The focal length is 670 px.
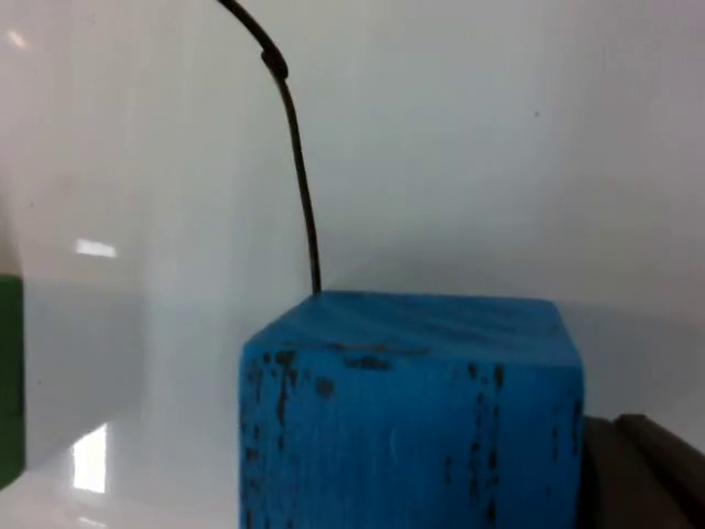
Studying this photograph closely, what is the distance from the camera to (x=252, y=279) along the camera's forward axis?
0.160 metres

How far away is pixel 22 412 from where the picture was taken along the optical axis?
17.3 cm

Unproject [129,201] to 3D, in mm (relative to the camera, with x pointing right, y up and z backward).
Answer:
(-54, 20, -164)

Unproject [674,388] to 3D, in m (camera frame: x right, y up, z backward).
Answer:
(0.068, -0.022, -0.143)

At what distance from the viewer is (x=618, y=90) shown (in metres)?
0.139

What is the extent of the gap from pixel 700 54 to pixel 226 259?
110mm

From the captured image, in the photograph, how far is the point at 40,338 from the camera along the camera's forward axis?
173 millimetres

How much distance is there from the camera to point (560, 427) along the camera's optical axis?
104mm

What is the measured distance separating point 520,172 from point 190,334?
8.6 cm

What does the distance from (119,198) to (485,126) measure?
3.48 inches

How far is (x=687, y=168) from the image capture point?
0.138 m

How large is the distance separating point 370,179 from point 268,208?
0.025 metres

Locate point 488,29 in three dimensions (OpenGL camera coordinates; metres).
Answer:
(0.029, 0.054, -0.143)

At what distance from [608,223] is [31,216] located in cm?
13.7

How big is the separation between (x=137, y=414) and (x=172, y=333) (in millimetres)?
24

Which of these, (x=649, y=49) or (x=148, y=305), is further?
(x=148, y=305)

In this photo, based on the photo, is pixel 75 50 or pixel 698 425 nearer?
pixel 698 425

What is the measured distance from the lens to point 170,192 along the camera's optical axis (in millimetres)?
162

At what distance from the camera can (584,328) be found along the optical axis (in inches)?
5.72

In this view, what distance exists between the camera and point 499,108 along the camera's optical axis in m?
0.144

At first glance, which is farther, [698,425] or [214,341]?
[214,341]
